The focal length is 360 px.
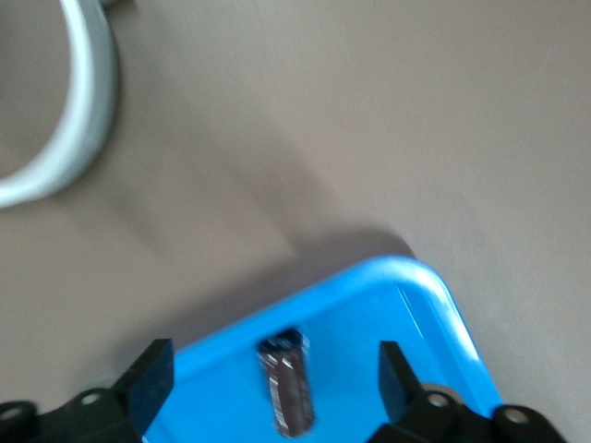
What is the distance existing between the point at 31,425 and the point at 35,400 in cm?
20.8

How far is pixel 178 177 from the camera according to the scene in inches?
8.60

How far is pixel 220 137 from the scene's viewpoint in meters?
0.213

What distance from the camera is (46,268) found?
234 millimetres

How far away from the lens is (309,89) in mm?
205

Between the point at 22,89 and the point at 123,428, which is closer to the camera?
the point at 123,428

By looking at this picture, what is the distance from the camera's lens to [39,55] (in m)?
0.205

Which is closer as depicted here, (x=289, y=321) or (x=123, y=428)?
(x=123, y=428)

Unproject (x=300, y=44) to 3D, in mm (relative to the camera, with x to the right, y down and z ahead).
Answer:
(1, -102, 200)

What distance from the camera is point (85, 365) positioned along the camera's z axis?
250 millimetres

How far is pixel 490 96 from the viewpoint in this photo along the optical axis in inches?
8.02

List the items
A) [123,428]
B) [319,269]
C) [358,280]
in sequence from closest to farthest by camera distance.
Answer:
[123,428] → [358,280] → [319,269]

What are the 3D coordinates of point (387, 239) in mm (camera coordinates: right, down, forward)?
(56, 9, 224)

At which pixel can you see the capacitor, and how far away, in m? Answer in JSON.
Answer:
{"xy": [287, 392], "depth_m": 0.224}

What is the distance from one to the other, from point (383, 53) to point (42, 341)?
0.291 m

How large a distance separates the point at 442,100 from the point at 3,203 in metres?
0.258

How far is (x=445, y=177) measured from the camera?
0.215 meters

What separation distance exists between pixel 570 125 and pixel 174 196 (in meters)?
0.239
